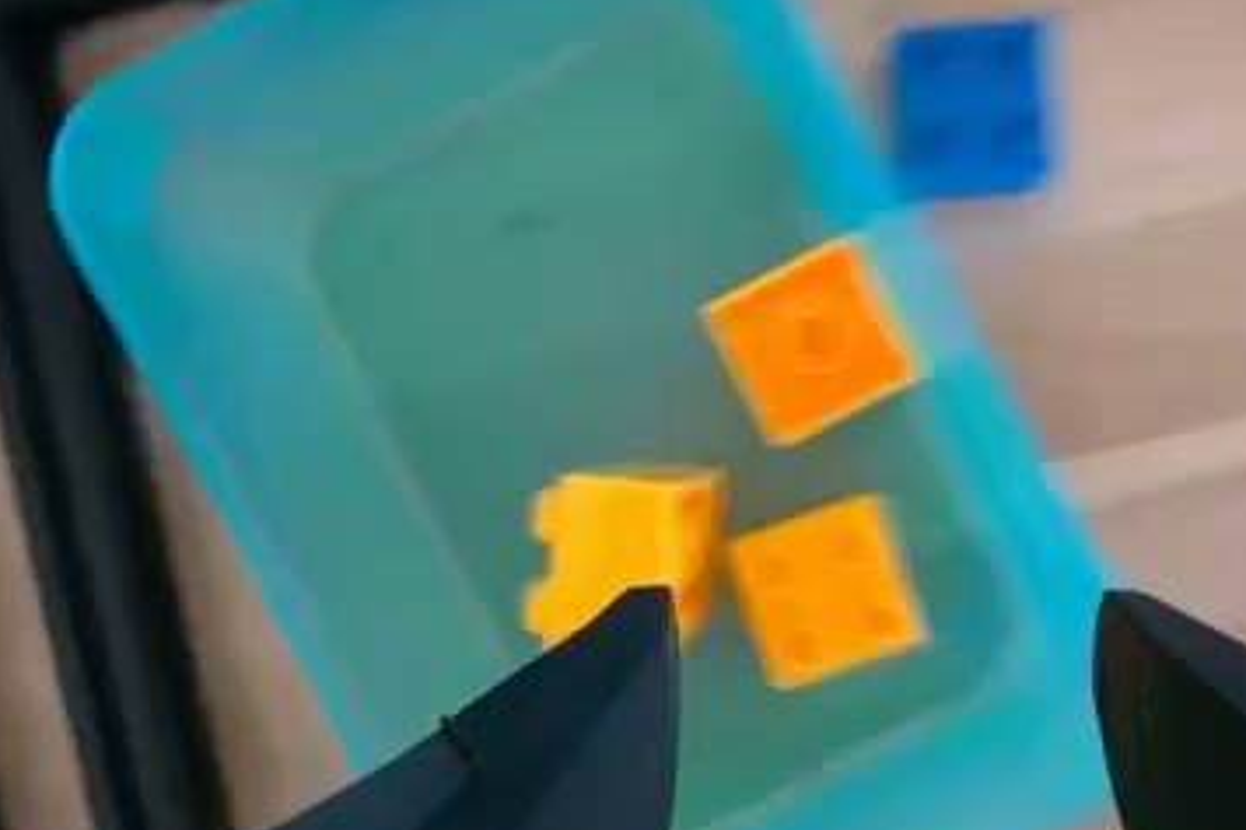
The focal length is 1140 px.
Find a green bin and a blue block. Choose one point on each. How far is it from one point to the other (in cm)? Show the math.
Green bin: pixel (313, 274), depth ≈ 25.1 cm
Blue block: pixel (971, 106), depth ≈ 22.4 cm
Difference in the image plane ≈ 14.4 cm
Depth difference = 25.1 - 22.4 = 2.7 cm
Total distance = √(difference in the image plane² + depth difference²) = √(14.4² + 2.7²) = 14.7 cm
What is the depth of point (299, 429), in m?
0.248
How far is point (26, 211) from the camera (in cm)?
23.7
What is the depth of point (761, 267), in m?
0.247
